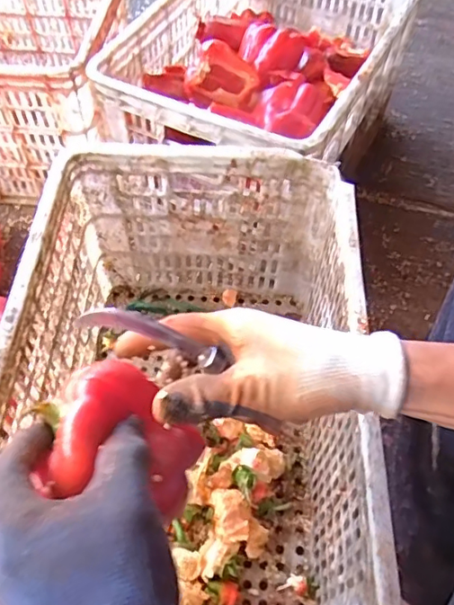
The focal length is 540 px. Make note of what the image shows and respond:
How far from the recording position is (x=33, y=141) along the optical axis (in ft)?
2.714

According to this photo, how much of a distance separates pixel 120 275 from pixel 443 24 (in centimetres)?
74.7

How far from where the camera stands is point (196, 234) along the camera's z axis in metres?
0.758

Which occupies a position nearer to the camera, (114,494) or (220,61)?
(114,494)

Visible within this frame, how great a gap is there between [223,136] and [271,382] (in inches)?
17.64

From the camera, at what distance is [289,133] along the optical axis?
0.746 meters

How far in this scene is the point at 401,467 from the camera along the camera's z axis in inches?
20.99

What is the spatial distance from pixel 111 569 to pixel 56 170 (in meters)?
0.481

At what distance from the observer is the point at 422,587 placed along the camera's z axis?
52.7cm

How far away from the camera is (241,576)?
63.5 cm

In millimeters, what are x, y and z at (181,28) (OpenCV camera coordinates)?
(-72, -424, 831)

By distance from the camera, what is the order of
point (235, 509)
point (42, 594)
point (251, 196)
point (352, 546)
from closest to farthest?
point (42, 594)
point (352, 546)
point (235, 509)
point (251, 196)

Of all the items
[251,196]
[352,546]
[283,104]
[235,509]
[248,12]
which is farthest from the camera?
[248,12]

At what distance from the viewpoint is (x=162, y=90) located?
0.801m

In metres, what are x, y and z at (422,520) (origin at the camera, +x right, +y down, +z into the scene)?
(0.182, 0.205, 0.513)

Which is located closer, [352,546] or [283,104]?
[352,546]

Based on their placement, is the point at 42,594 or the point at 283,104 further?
the point at 283,104

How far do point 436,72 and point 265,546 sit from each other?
86.9 centimetres

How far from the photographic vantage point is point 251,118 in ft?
2.543

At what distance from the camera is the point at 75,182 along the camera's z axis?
0.669 metres

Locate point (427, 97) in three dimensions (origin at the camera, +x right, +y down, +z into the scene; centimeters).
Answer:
(36.8, -37.8, 101.8)

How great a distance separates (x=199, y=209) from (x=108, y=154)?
14.3 centimetres

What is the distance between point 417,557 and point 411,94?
0.812 meters
